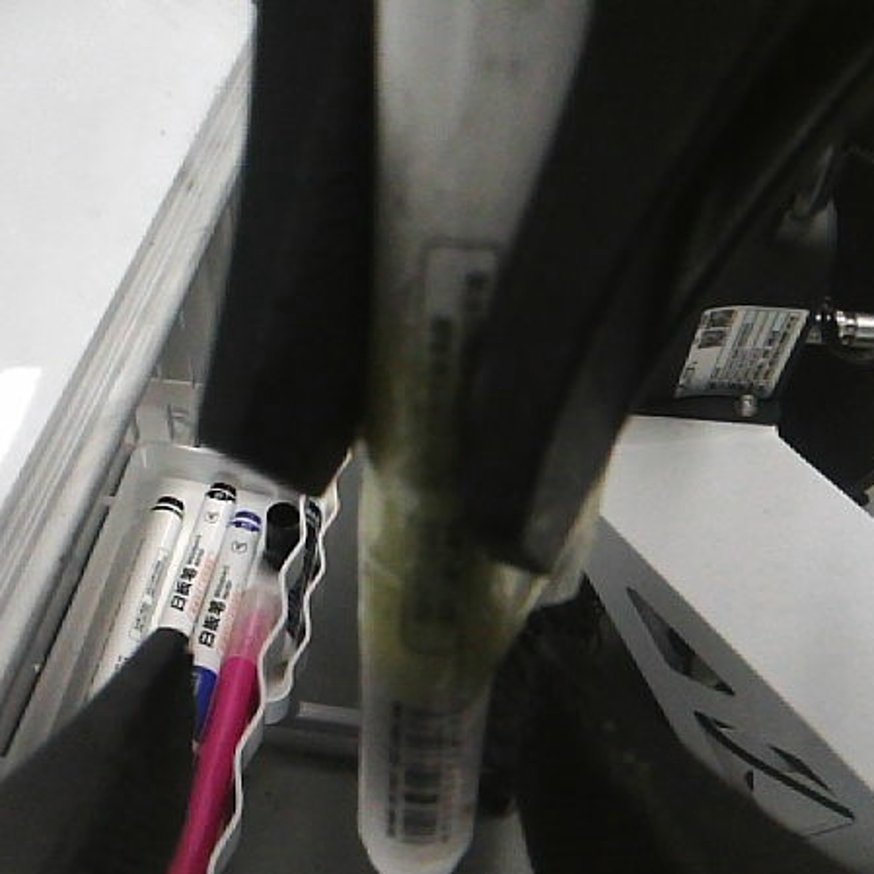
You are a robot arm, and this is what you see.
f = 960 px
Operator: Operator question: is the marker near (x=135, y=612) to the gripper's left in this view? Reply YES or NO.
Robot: YES
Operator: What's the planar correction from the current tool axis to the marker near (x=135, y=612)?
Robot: 0.089 m left, 0.141 m down
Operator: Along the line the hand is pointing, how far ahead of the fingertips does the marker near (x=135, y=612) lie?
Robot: roughly 0.253 m
